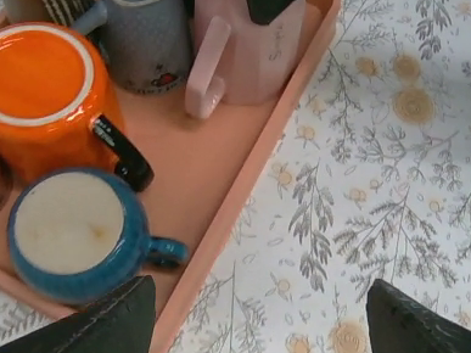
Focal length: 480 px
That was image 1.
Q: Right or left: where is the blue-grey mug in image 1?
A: left
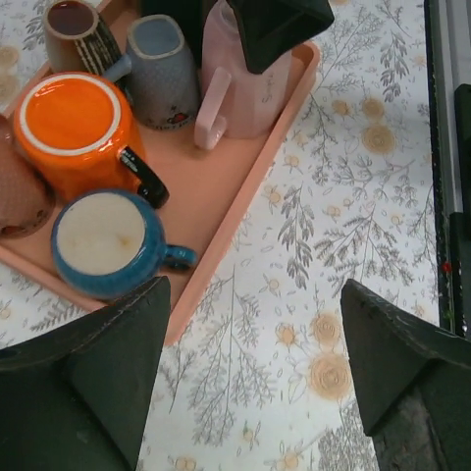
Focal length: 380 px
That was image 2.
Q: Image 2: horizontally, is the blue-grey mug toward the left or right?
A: left
